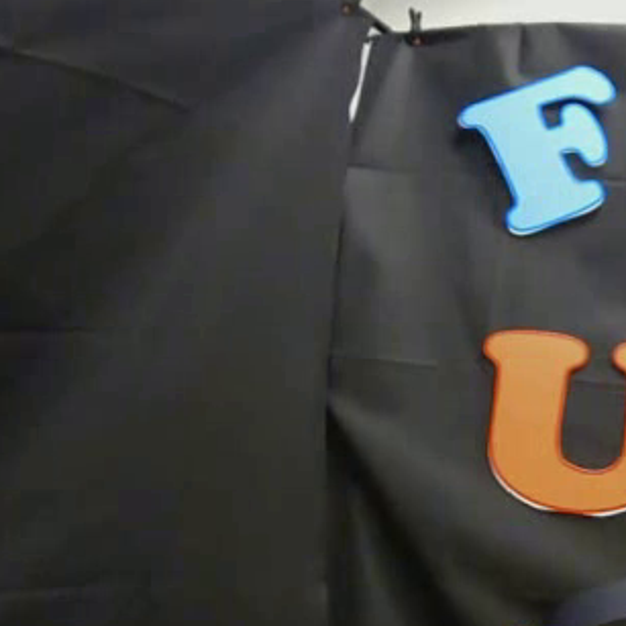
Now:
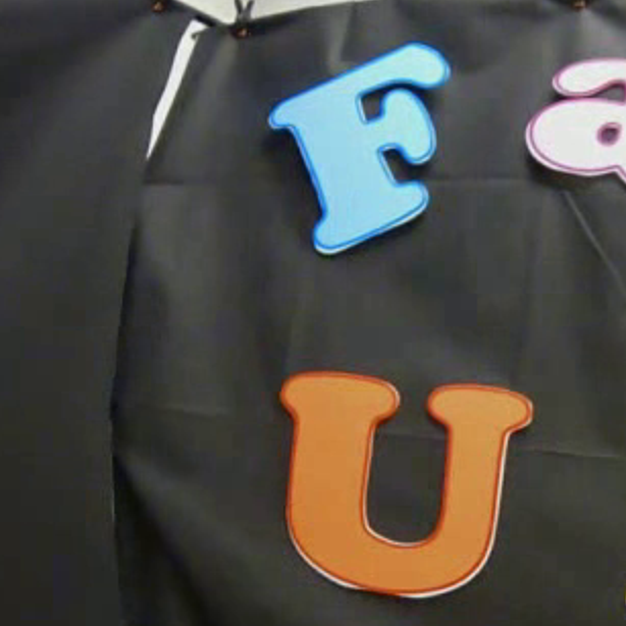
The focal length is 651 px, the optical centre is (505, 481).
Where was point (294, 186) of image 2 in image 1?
[486, 177]
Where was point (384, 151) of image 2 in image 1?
[565, 154]
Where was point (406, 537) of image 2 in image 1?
[594, 465]
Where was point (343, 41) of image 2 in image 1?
[517, 57]
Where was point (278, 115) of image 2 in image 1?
[467, 116]
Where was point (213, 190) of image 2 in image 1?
[408, 176]
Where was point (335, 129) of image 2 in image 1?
[521, 132]
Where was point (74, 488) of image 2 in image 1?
[292, 422]
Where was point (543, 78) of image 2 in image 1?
out of view
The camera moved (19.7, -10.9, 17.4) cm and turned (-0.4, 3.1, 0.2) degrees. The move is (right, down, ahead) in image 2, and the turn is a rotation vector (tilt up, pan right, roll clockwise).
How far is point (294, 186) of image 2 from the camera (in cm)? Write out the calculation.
Match in image 1: (486, 177)
Lens distortion: too large to triangulate
Depth by eye ≈ 74.7 cm
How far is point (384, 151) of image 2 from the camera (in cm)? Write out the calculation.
Match in image 1: (565, 154)
Lens distortion: too large to triangulate
Depth by eye ≈ 73.2 cm
